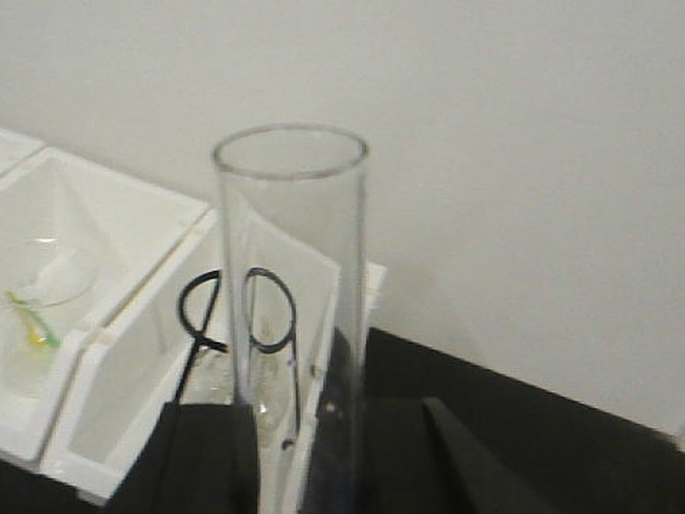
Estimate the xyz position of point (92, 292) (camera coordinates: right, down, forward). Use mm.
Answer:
(-222, 32, 619)

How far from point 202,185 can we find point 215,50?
12.5 centimetres

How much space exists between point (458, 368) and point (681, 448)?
0.644 feet

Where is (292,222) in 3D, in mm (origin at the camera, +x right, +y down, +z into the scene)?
(-7, -5, 98)

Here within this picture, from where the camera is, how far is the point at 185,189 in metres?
0.64

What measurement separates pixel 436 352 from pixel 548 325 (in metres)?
0.10

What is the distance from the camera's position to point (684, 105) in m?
0.51

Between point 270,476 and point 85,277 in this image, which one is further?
point 85,277

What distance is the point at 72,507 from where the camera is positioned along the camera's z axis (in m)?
0.47

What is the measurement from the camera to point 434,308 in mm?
643

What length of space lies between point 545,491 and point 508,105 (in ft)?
1.02

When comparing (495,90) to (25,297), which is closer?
(495,90)

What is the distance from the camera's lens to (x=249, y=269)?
100 millimetres

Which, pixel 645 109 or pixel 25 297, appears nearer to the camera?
pixel 645 109

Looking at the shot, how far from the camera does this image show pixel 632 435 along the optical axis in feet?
2.17

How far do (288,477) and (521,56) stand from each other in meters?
0.47

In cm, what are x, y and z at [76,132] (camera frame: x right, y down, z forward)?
(-24.4, -11.4, 64.0)

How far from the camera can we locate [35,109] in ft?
2.09

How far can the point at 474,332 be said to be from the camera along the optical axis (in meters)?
0.65

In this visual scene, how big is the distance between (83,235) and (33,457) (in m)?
0.24

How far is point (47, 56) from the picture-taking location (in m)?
0.61

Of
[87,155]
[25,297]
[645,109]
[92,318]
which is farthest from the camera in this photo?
[87,155]

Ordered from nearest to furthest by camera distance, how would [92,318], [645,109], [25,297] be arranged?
[92,318] → [645,109] → [25,297]
